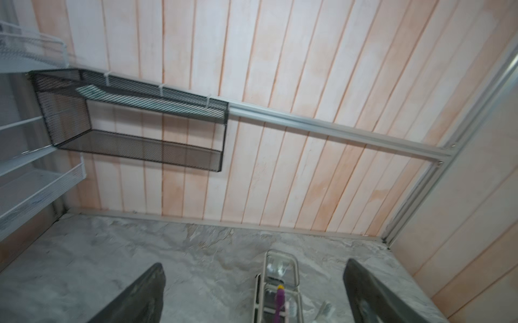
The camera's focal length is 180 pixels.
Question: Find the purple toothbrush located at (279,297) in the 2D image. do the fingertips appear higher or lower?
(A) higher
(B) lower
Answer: A

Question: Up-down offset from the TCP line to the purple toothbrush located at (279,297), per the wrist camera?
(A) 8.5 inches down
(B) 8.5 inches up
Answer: A

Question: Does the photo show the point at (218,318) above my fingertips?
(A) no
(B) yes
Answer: A

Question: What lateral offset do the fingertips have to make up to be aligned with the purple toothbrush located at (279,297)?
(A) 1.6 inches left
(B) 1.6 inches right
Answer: B

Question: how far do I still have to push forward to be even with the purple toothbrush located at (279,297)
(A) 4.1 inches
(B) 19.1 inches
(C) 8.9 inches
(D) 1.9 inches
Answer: A

